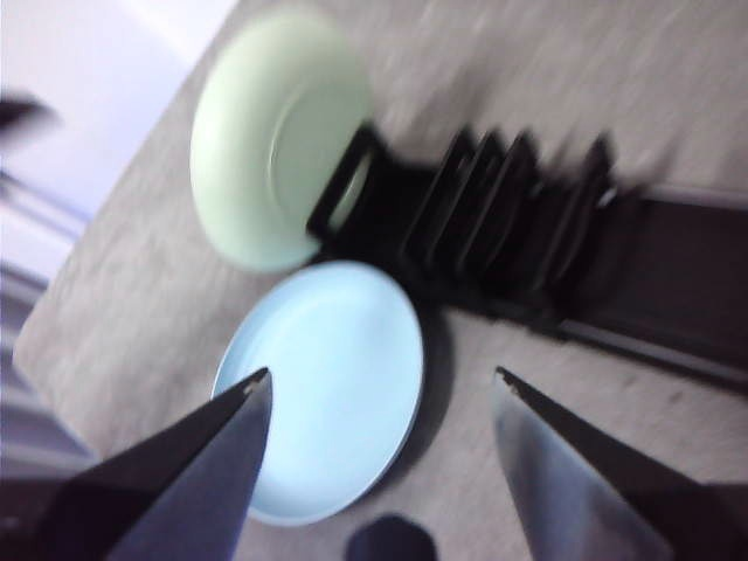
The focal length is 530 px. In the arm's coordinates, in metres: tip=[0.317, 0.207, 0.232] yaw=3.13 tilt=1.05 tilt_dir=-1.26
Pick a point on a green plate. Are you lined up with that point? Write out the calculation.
Green plate: at (275, 134)
Spot straight below the gripper: (570, 522)
Offset right in the image ~ -0.114 m
Offset up in the image ~ 0.218 m
Image right, in the arm's axes = (cos(yaw), sin(yaw)) = (cos(3.13), sin(3.13)) = (-1.000, 0.012)
Image up, in the arm's axes = (-sin(yaw), cos(yaw)) = (-0.012, -1.000)
Move = offset right * image right + offset up * image up = -0.114 * (-1.000, 0.012) + 0.218 * (-0.012, -1.000) = (0.111, -0.219) m
New position = tip + move = (0.317, 0.207) + (0.111, -0.219) = (0.428, -0.012) m
Length of the move = sqrt(0.111**2 + (-0.219)**2) = 0.246 m
Lined up (within 0.02 m)? 0.246 >= 0.02, so no
